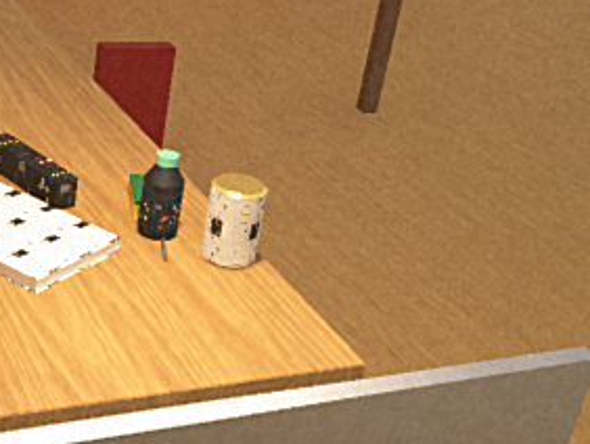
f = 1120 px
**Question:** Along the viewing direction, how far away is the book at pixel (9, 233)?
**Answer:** Approximately 1.42 m

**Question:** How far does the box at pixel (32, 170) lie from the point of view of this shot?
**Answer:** Approximately 1.56 m

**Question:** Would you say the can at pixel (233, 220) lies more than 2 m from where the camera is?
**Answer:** No

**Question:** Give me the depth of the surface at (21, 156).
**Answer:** Approximately 1.58 m

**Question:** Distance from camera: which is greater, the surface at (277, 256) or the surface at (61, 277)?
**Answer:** The surface at (277, 256)

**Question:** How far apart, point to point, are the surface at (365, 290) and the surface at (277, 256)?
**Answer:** Approximately 0.25 m

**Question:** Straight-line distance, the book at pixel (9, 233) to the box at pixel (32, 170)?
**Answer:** Approximately 0.16 m

